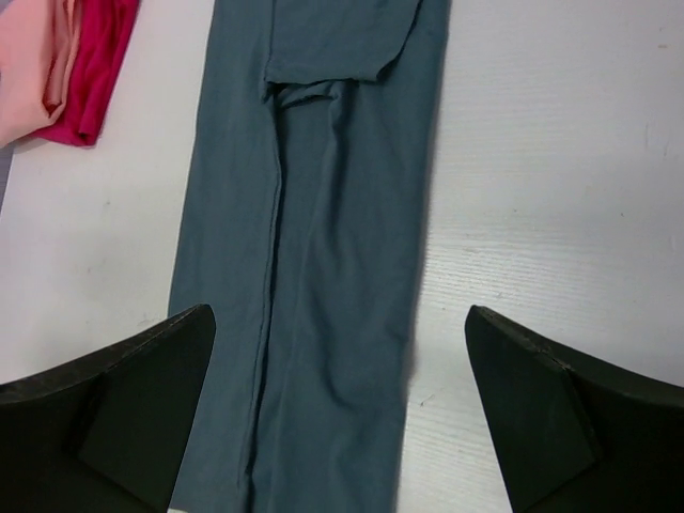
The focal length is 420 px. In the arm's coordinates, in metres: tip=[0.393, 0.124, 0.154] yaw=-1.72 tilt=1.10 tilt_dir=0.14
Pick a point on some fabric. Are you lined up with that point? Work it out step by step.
Fabric: at (302, 227)
Going straight down, the gripper lands at: (454, 320)
Offset right in the picture ≈ -0.123 m
Offset up in the picture ≈ 0.078 m
Picture right, in the arm's axes = (cos(yaw), sin(yaw)) = (cos(-1.72), sin(-1.72)) = (-0.149, -0.989)
Picture up, in the arm's axes = (-sin(yaw), cos(yaw)) = (0.989, -0.149)
Move = offset right × picture right + offset up × picture up = -0.123 × (-0.149, -0.989) + 0.078 × (0.989, -0.149) = (0.095, 0.110) m
Target = tip + move = (0.393, 0.124) + (0.095, 0.110) = (0.488, 0.234) m
Distance to move = √(0.095² + 0.110²) = 0.145 m
Lined up (within 0.02 m)? 0.145 ≥ 0.02, so no
